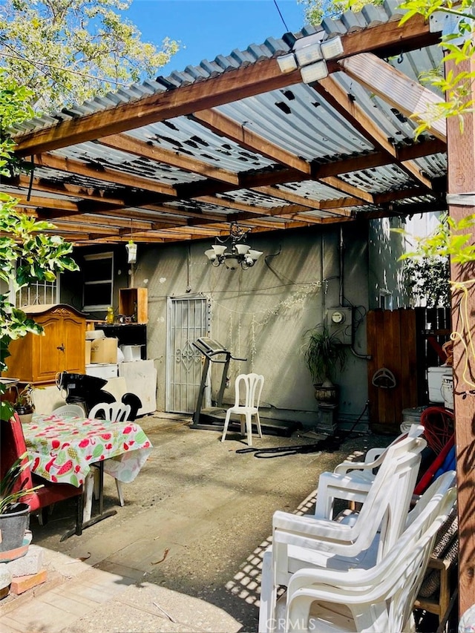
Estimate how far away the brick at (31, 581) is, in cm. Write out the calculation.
Edge pixels: (10, 588), (47, 577)
Real size ≈ 23.8 cm
Size in pixels = sqrt((47 - 10)^2 + (588 - 577)^2) = 39 px
Focal length ≈ 450 px
Depth = focal length * real size / size in pixels = 450 * 23.8 / 39 = 274.6 cm
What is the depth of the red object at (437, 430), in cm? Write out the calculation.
Edge pixels: (436, 406), (436, 455)
Real size ≈ 35.3 cm
Size in pixels = 455 - 406 = 49 px
Depth = focal length * real size / size in pixels = 450 * 35.3 / 49 = 324.2 cm
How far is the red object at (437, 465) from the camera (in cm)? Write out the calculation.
Edge pixels: (455, 441), (415, 494)
Real size ≈ 41.7 cm
Size in pixels = sqrt((455 - 415)^2 + (494 - 441)^2) = 66 px
Depth = focal length * real size / size in pixels = 450 * 41.7 / 66 = 284.3 cm
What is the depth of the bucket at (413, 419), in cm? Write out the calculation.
Edge pixels: (407, 408), (407, 431)
Real size ≈ 25.3 cm
Size in pixels = 431 - 408 = 23 px
Depth = focal length * real size / size in pixels = 450 * 25.3 / 23 = 495.0 cm
